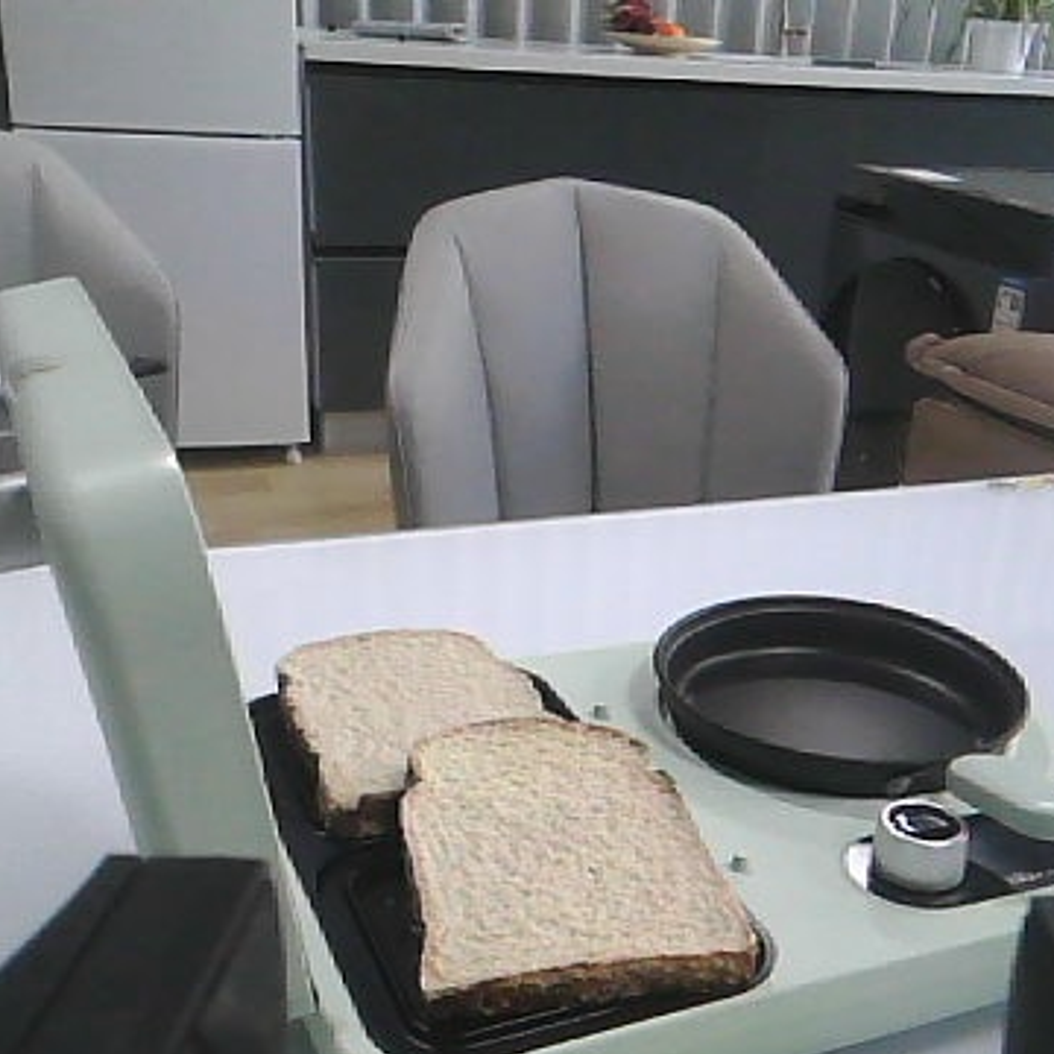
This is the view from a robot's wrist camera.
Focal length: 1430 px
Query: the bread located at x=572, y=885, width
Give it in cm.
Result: 10.3
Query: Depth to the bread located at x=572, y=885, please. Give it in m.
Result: 0.479
